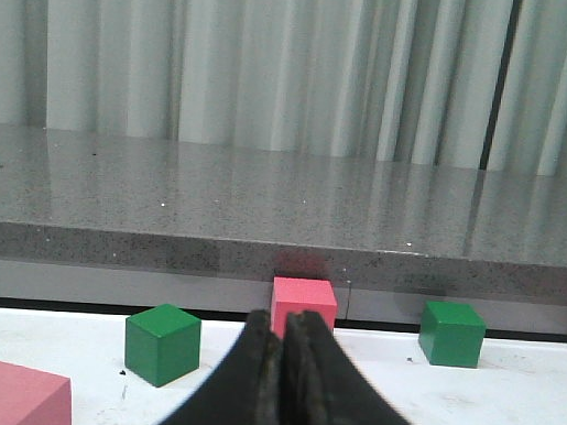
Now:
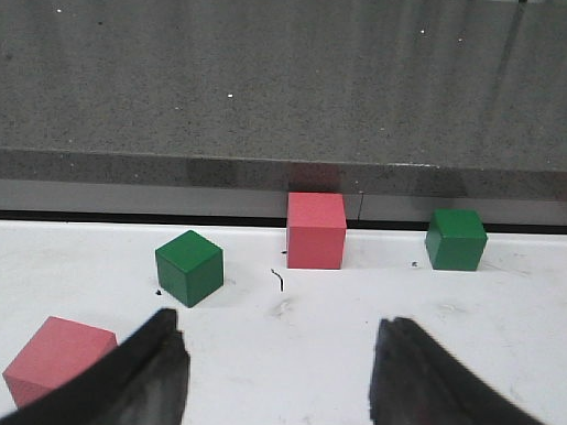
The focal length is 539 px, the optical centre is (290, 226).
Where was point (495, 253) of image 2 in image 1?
[495, 354]
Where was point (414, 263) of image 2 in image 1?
[409, 359]
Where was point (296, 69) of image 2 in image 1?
[281, 190]
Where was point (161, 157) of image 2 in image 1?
[143, 235]
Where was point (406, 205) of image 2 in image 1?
[396, 300]
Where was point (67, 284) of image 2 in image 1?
[17, 361]
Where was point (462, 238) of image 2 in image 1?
[459, 325]
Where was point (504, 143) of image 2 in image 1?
[488, 244]
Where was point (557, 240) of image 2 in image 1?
[556, 346]
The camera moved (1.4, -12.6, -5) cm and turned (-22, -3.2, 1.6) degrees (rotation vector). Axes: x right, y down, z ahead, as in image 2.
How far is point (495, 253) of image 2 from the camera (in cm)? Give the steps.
In image 1: (495, 354)
Lens distortion: small
With the camera's turn undone = (495, 354) rotated by (22, 3.2, -1.6) degrees = (528, 138)
Disparity in y = 138 - 253 = -115 px
Pixels from centre = 138 - 226 = -88 px
Depth = (focal length * move down - pixels from centre * move ahead) / disparity = (539 * (-12.6) - (-88) * (-5)) / (-115) = (-6791.4 - 440) / (-115) = -7231.4 / (-115) = 62.9 cm
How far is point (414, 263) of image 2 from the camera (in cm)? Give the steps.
In image 1: (409, 359)
Lens distortion: small
With the camera's turn undone = (409, 359) rotated by (22, 3.2, -1.6) degrees = (440, 145)
Disparity in y = 145 - 263 = -118 px
Pixels from centre = 145 - 226 = -81 px
Depth = (focal length * move down - pixels from centre * move ahead) / disparity = (539 * (-12.6) - (-81) * (-5)) / (-118) = (-6791.4 - 405) / (-118) = -7196.4 / (-118) = 61.0 cm
